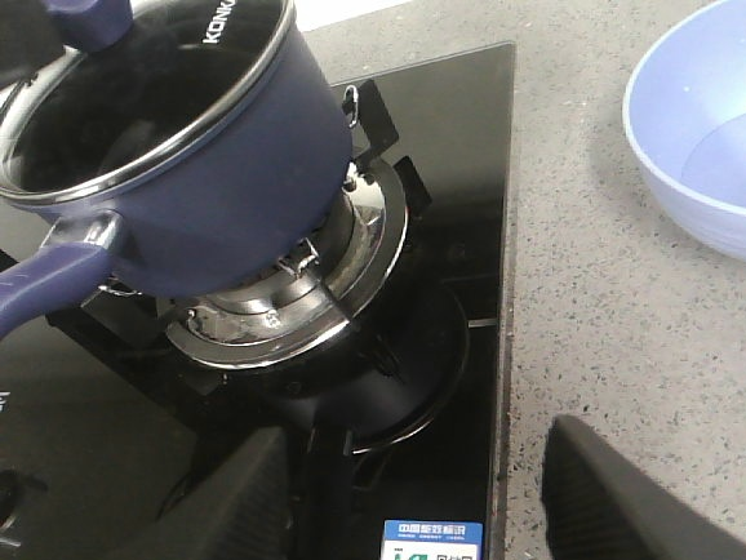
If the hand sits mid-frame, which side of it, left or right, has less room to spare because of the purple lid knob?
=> left
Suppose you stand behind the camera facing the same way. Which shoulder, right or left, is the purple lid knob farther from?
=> right
